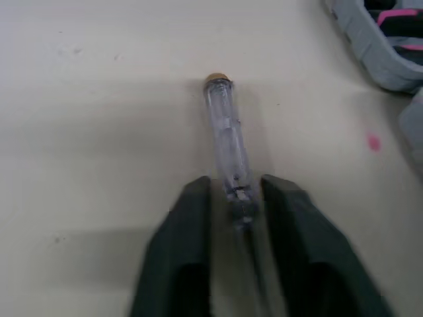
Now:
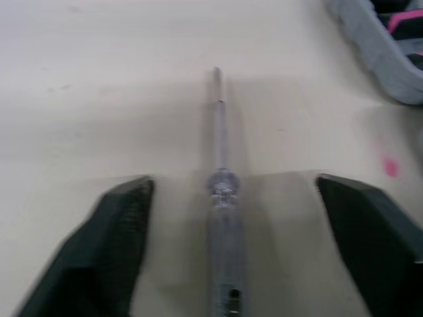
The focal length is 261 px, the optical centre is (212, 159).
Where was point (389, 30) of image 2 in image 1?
[378, 23]
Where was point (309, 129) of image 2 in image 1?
[303, 106]
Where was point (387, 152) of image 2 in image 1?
[371, 130]
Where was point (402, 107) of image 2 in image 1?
[385, 93]
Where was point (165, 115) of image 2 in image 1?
[171, 84]
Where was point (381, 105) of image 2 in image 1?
[367, 90]
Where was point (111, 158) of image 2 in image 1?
[119, 118]
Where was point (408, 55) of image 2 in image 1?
[393, 46]
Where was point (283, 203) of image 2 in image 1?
[279, 167]
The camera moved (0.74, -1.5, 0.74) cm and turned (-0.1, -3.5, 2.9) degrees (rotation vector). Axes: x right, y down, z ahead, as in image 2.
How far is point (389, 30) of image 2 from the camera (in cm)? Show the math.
Match in image 1: (378, 23)
Lens distortion: small
Without the rotation = (378, 23) rotated by (0.1, 3.5, -2.9) degrees = (394, 8)
Shift in y = 8 - 30 = -22 px
Pixels from centre = 8 - 159 = -151 px
Depth = (focal length * move down - pixels from centre * move ahead) / shift = (261 * (-1.5) - (-151) * 0.74) / (-22) = (-391.5 - (-111.74)) / (-22) = -279.76 / (-22) = 12.7 cm
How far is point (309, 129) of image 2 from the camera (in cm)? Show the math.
Match in image 1: (303, 106)
Lens distortion: small
Without the rotation = (303, 106) rotated by (0.1, 3.5, -2.9) degrees = (318, 99)
Shift in y = 99 - 129 = -30 px
Pixels from centre = 99 - 159 = -60 px
Depth = (focal length * move down - pixels from centre * move ahead) / shift = (261 * (-1.5) - (-60) * 0.74) / (-30) = (-391.5 - (-44.4)) / (-30) = -347.1 / (-30) = 11.6 cm
